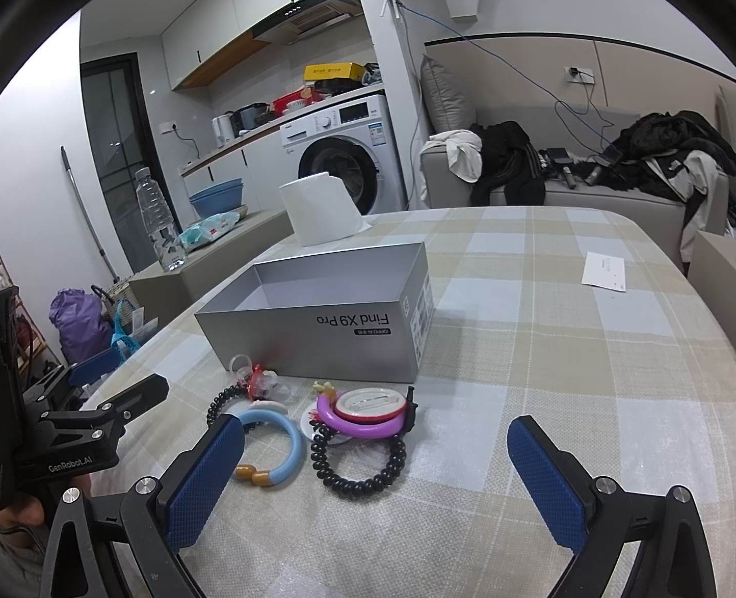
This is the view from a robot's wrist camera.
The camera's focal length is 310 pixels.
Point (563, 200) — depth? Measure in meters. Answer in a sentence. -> From where the picture was taken, point (563, 200) is about 0.938 meters away.
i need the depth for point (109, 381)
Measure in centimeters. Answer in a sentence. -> Point (109, 381) is at a depth of 30.3 centimeters.
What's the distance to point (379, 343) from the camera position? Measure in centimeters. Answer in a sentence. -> From where the picture was taken, point (379, 343) is about 19.4 centimeters away.
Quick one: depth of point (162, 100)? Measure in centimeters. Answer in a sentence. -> Point (162, 100) is at a depth of 171.5 centimeters.
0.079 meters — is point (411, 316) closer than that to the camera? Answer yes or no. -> no
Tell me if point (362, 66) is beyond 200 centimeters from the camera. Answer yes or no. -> no
